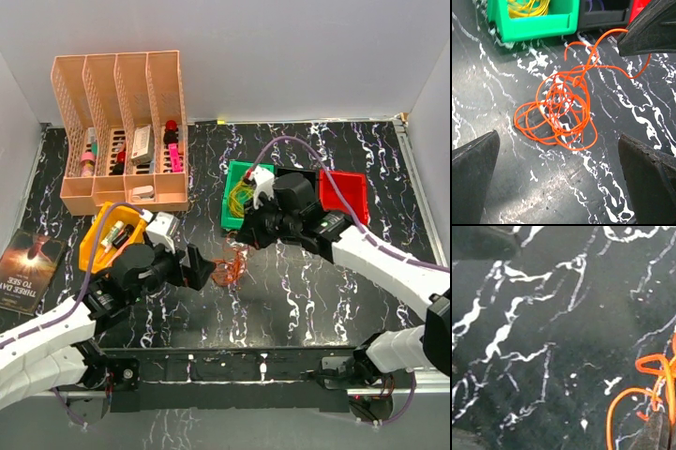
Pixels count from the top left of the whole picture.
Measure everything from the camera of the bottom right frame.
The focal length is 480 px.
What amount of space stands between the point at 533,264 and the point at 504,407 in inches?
4.26

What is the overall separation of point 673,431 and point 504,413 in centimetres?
27.2

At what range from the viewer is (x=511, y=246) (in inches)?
9.16

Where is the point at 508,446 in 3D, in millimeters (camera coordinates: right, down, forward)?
(-39, 80, 376)

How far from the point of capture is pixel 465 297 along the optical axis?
41.1 centimetres

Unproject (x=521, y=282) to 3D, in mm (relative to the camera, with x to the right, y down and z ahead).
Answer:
(-29, -41, 381)

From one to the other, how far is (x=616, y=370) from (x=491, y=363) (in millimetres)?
108

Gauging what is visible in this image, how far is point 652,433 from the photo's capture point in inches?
4.60

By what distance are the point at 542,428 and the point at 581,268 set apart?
117 mm

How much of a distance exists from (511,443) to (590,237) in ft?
0.528

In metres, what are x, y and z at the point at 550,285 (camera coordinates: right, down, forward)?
(-0.008, -0.038, 0.366)

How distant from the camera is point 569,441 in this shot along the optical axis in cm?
34.5

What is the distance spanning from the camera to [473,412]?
0.397 metres

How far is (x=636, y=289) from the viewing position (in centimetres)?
32.5

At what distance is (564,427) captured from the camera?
0.349 metres

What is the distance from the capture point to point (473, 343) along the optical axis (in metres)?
0.403

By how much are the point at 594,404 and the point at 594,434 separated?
21 millimetres

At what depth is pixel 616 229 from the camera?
337mm
